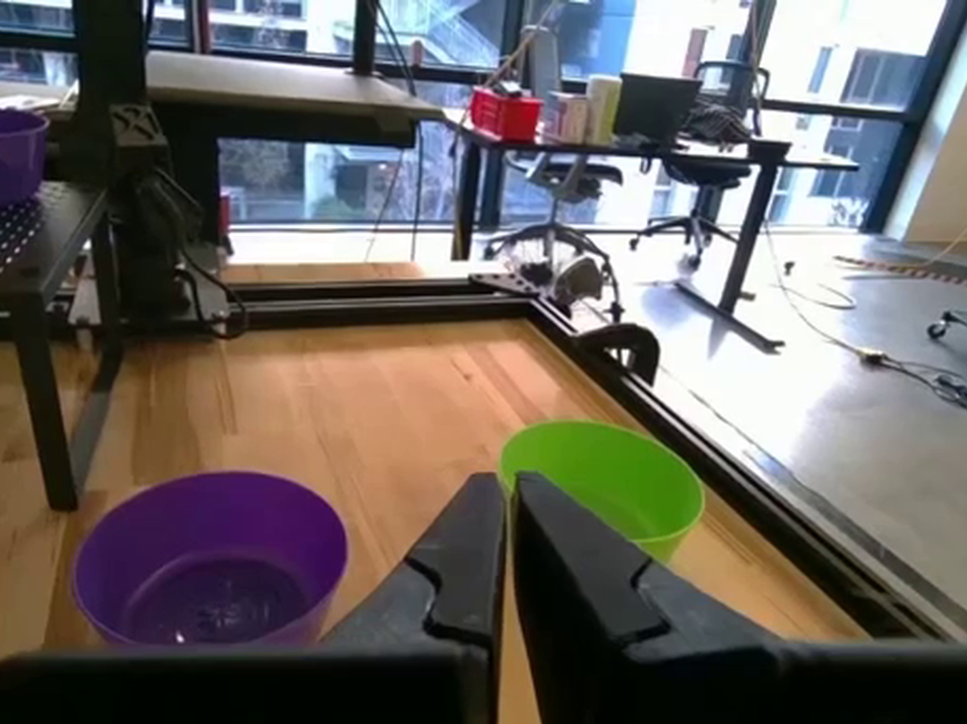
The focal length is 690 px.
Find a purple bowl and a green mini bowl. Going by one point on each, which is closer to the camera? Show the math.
Purple bowl: pixel (210, 562), depth ≈ 35.9 cm
Green mini bowl: pixel (614, 468), depth ≈ 44.4 cm
Depths: 35.9 < 44.4
Closer: purple bowl
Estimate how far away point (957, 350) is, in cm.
318.8
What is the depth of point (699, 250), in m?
4.072
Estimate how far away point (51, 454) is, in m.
0.364
